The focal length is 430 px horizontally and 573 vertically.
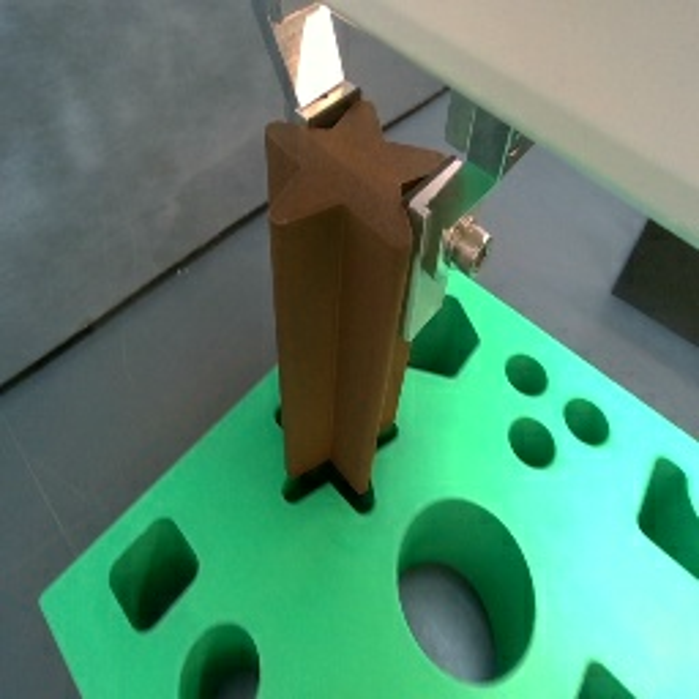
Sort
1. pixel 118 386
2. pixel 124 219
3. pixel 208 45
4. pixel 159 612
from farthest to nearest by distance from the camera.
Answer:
1. pixel 208 45
2. pixel 124 219
3. pixel 118 386
4. pixel 159 612

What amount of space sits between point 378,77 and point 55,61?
0.971 feet

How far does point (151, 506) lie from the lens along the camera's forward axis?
173 millimetres

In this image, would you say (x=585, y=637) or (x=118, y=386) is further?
(x=118, y=386)

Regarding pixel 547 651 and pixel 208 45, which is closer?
pixel 547 651

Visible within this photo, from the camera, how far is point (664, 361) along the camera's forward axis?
11.75 inches

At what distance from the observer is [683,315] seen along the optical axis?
307 mm

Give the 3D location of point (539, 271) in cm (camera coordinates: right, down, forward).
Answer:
(16.1, -4.9, 34.5)

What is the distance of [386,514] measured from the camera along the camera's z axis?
0.578 feet

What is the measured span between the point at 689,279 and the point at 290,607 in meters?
0.316

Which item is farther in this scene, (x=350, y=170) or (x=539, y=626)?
(x=539, y=626)

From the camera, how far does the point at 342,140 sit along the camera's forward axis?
0.132 meters

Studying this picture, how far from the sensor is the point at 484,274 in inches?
13.39

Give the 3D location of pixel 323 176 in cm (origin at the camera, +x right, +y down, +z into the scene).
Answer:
(-0.5, -3.8, 12.4)

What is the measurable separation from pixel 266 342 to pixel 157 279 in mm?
95

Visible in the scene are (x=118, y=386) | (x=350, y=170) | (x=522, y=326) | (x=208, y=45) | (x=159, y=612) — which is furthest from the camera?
(x=208, y=45)

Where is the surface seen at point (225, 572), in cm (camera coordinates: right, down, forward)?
(-4.4, 6.2, 16.1)

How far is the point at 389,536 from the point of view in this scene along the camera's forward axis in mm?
171

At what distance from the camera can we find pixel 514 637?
6.79 inches

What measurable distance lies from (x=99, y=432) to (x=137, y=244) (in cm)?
10.9

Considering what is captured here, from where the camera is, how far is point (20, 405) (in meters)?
0.254

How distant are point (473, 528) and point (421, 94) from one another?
1.365ft

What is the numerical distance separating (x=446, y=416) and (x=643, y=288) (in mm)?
219
